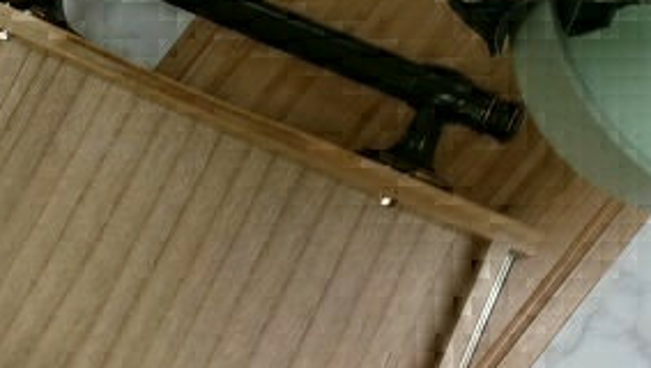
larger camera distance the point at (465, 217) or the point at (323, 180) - the point at (323, 180)
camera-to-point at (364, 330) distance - 41.1 centimeters
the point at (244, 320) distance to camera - 42.3 centimeters
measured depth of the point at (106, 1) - 47.7 centimeters
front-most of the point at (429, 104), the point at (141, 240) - the point at (429, 104)
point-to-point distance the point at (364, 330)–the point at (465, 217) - 11.9 centimeters
